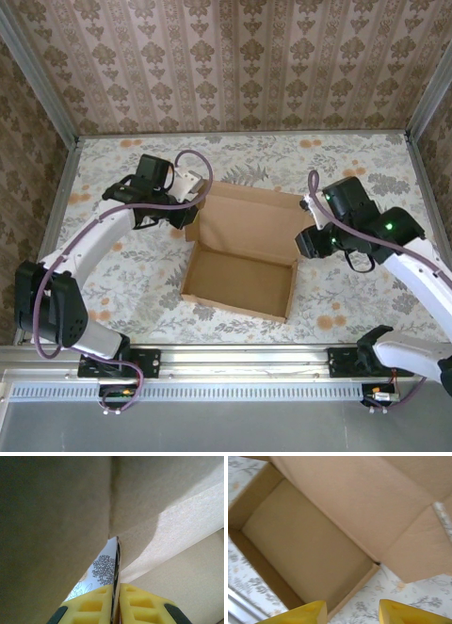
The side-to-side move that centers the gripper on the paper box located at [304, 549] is 3.7 inches left.
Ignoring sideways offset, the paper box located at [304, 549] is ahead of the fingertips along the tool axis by 8.8 inches.
